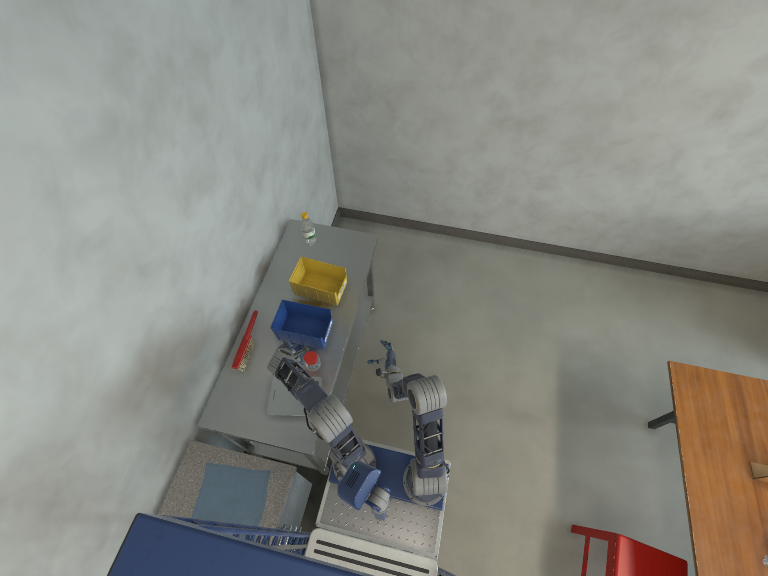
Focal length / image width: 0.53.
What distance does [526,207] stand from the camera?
9.310 feet

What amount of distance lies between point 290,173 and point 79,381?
4.724 ft

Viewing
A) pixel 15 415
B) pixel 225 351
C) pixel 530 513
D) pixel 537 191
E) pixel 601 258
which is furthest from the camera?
pixel 601 258

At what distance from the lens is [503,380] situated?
2645 millimetres

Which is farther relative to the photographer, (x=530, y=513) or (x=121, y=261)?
(x=530, y=513)

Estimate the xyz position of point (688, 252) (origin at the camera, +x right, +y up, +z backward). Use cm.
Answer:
(209.2, 24.4, -284.8)

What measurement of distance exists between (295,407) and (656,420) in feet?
6.876

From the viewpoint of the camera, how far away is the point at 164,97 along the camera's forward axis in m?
1.193

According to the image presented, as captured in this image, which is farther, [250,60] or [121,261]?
[250,60]

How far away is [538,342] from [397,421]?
1.087m

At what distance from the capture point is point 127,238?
115.8 cm

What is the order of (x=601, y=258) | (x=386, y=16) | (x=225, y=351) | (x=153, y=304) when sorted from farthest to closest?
(x=601, y=258)
(x=386, y=16)
(x=225, y=351)
(x=153, y=304)

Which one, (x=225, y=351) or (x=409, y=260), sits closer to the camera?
(x=225, y=351)

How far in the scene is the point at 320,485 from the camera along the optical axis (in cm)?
232.8

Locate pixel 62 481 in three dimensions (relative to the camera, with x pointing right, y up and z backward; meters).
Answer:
(-0.851, -0.512, -1.097)

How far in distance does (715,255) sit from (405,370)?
2.247m

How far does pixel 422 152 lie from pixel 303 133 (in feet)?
2.560

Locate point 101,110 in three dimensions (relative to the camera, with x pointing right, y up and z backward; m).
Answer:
(-0.679, 0.427, -0.996)

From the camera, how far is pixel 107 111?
1013mm

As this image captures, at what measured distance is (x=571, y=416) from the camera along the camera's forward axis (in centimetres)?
252.7

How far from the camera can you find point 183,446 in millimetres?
1669

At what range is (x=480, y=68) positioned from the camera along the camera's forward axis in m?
2.117

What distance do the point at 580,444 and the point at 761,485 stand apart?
0.871 m
